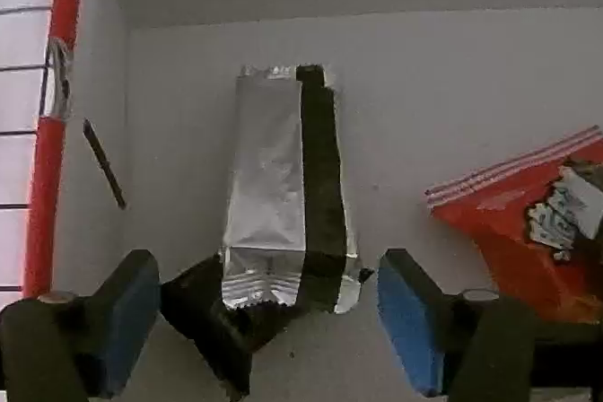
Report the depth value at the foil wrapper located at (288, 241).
Estimated at 22.2 cm.

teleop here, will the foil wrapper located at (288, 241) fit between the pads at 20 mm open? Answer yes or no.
No

